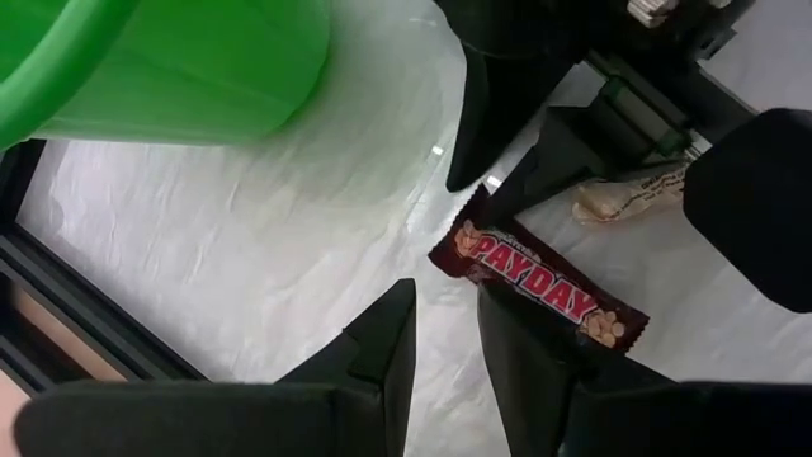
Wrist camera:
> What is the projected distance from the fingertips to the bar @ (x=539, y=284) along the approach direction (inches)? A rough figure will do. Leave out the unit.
3
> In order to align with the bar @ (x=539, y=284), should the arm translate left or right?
right
